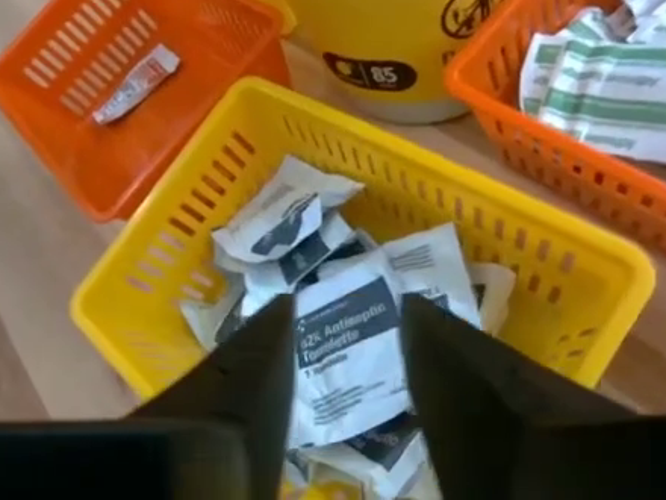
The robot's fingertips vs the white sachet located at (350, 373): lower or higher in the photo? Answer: The robot's fingertips are higher in the photo.
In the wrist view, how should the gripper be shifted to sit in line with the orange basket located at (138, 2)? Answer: About 11.2 centimetres left and 8.0 centimetres up.
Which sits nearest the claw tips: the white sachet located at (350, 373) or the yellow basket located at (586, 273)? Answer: The nearer one: the white sachet.
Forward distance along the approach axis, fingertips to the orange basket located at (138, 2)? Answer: The orange basket located at (138, 2) is 22.9 centimetres ahead.
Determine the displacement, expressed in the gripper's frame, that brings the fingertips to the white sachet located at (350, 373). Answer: Using the gripper's own axes, the move from the fingertips to the white sachet located at (350, 373) is 0.3 centimetres right, 3.8 centimetres down and 2.9 centimetres forward.
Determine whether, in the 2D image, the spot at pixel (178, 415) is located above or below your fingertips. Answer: The spot at pixel (178, 415) appears below the fingertips in the 2D image.
